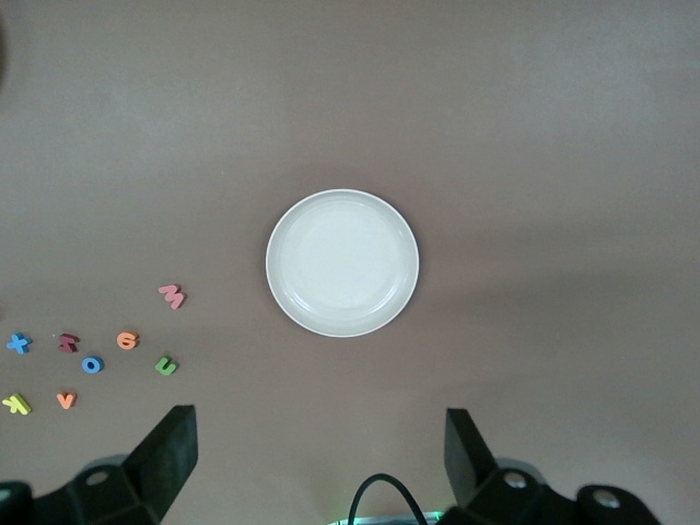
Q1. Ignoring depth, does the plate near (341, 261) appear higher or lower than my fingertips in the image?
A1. higher

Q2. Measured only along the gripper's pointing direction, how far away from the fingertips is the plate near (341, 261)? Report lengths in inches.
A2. 16.1

